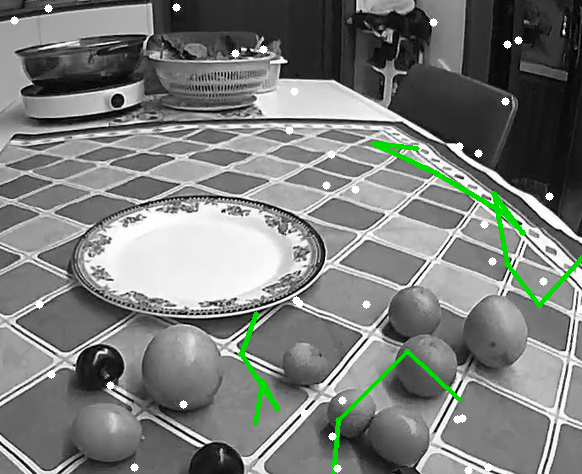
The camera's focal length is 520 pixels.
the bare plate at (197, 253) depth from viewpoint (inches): 18.2
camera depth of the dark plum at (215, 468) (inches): 9.2
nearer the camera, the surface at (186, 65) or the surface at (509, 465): surface at (509, 465)
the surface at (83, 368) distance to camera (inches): 11.4
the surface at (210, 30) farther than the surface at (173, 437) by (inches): 86.4
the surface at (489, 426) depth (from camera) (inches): 11.9
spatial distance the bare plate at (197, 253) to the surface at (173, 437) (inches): 8.5
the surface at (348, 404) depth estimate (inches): 11.1
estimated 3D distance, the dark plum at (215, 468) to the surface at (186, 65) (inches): 31.9
